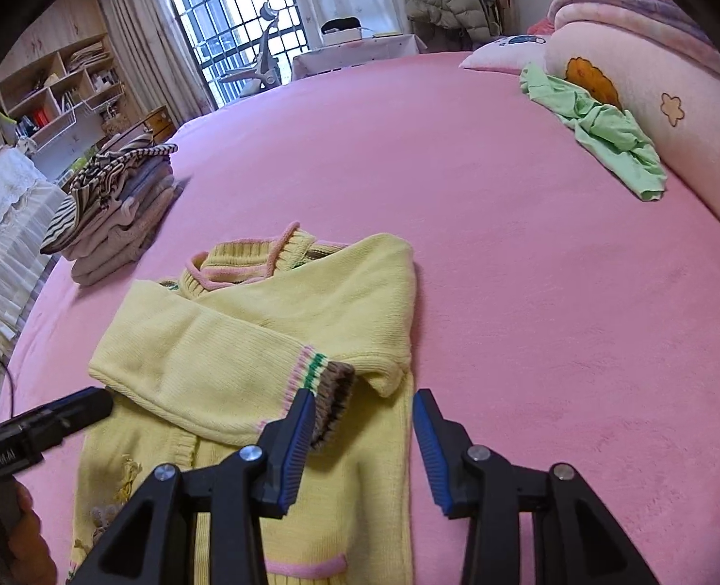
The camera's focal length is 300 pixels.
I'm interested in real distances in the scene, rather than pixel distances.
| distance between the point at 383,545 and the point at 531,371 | 5 in. |
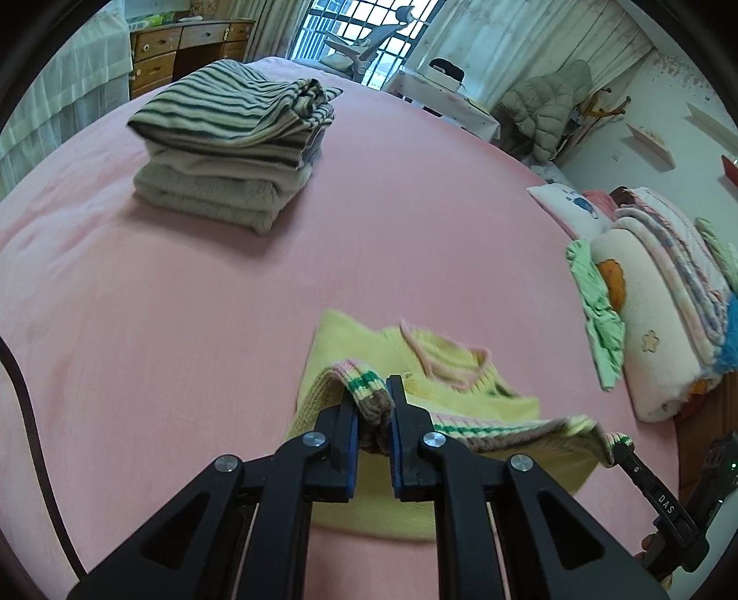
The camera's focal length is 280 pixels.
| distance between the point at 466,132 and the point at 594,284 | 38 in. |
